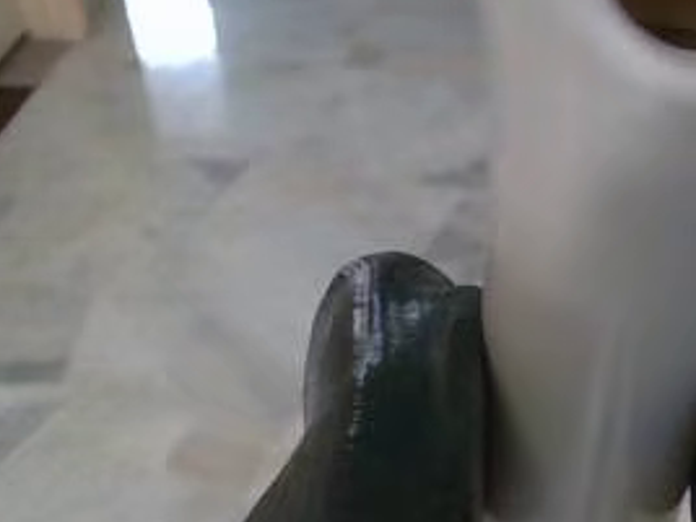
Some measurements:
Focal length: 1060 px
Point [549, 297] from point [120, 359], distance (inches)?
I get 45.6 in.
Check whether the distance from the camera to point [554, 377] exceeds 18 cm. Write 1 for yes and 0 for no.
0
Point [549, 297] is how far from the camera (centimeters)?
Close to 7.4 cm.
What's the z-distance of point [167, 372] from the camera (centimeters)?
It's about 117.4 cm away.
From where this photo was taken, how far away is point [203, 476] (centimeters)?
That's 105.3 cm.
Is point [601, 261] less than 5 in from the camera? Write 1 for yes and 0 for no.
1
